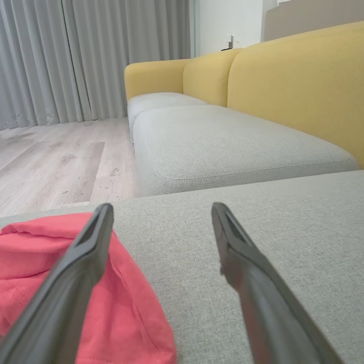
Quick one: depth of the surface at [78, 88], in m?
3.221

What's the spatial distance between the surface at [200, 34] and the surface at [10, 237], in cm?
320.3

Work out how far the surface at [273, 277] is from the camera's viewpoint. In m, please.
0.070

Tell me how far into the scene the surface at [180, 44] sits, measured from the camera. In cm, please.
334.6

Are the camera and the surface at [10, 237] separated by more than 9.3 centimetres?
Yes.

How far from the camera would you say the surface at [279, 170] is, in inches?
24.5

